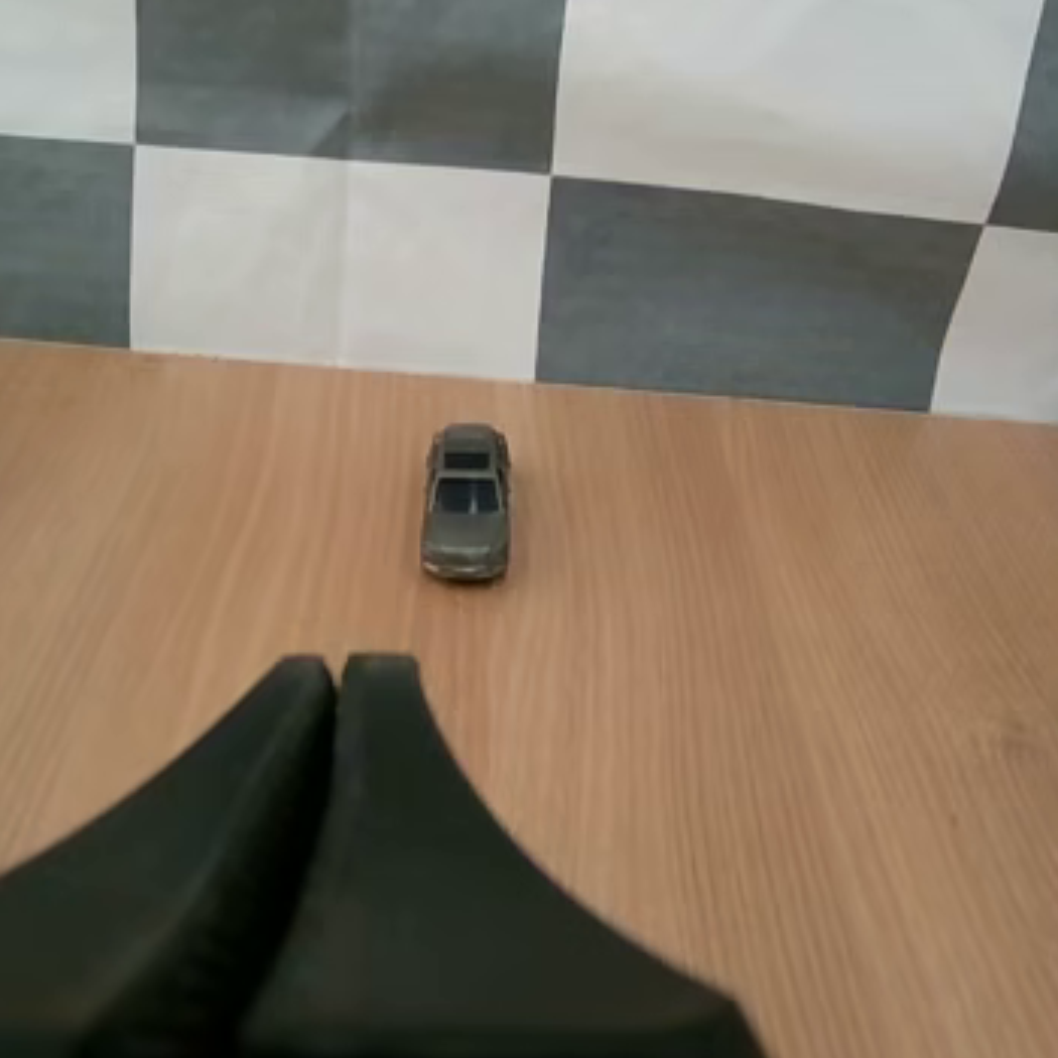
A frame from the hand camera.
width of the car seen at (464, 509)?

approx. 2.6 centimeters

